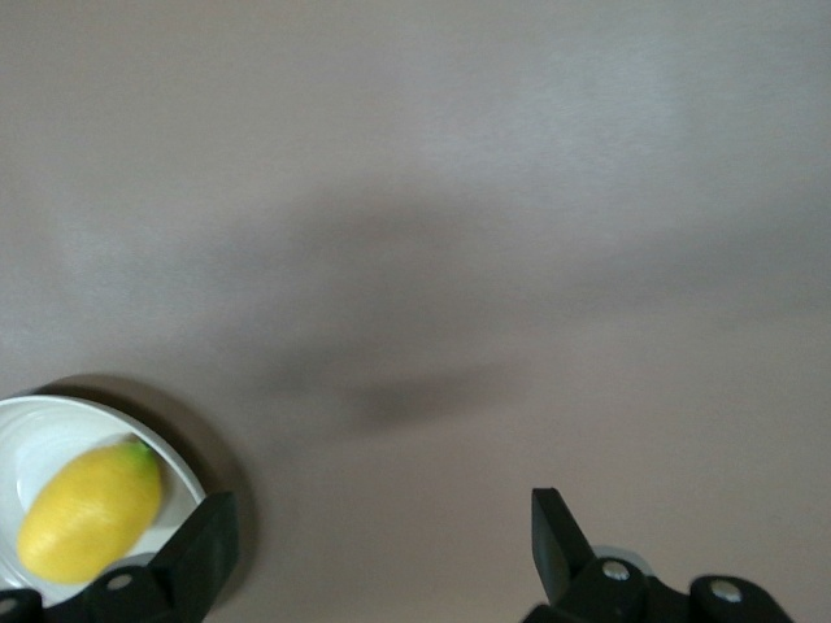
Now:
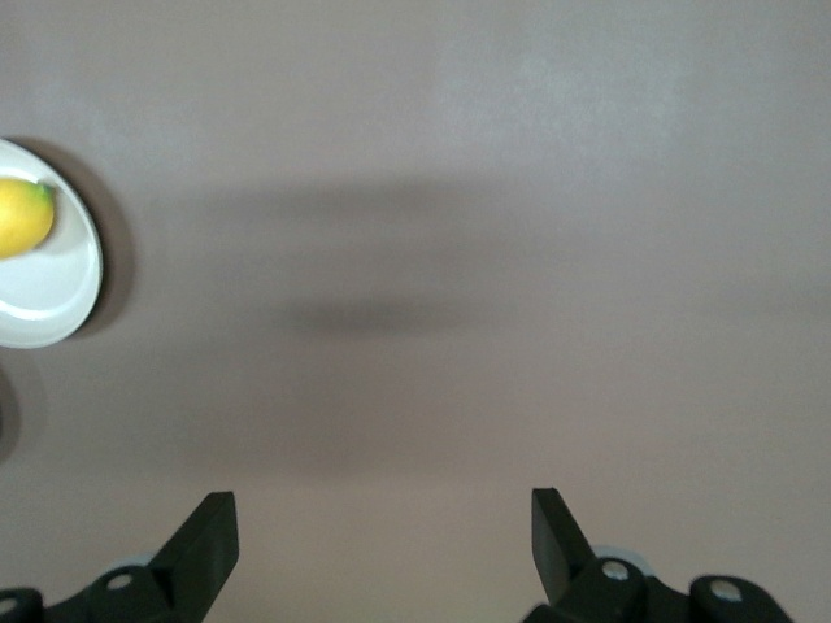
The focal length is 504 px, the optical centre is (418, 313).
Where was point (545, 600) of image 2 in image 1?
on the gripper
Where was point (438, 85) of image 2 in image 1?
[693, 156]
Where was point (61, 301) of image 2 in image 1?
hidden
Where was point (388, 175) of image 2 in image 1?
[631, 308]
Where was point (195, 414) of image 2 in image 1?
out of view
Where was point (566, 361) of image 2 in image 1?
out of view
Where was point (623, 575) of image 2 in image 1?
on the gripper
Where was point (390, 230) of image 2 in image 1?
[645, 386]
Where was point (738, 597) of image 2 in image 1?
on the gripper
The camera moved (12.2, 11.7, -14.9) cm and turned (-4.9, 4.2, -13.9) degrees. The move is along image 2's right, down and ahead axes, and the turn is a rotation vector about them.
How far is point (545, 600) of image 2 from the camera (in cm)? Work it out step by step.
Same point in image 1: it moves with the camera, so can't triangulate
Depth ~ 54.9 cm
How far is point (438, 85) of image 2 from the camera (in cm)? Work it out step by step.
Same point in image 1: (693, 156)
Lens distortion: small
Without the rotation = (693, 156) rotated by (4.9, -4.2, 13.9) degrees = (687, 181)
Shift in x = 687 - 438 = 249 px
Pixels from centre = 687 - 418 = 269 px
Depth = (focal length * move right - pixels from centre * move ahead) / shift = (504 * 12.2 - 269 * (-14.9)) / 249 = (6148.8 - (-4008.1)) / 249 = 10156.9 / 249 = 40.8 cm
